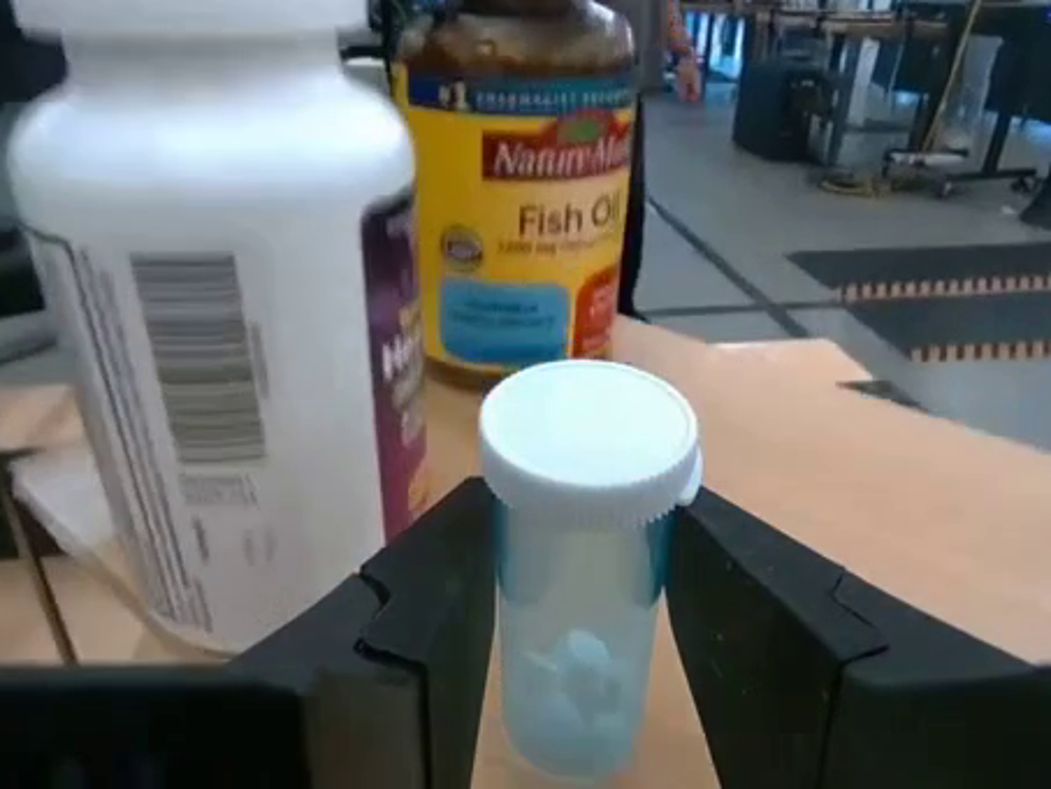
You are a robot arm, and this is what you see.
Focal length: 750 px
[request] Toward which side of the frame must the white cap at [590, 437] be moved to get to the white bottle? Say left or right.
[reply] left
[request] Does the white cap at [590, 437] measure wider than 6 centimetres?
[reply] nope
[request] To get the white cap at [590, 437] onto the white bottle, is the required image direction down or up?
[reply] up
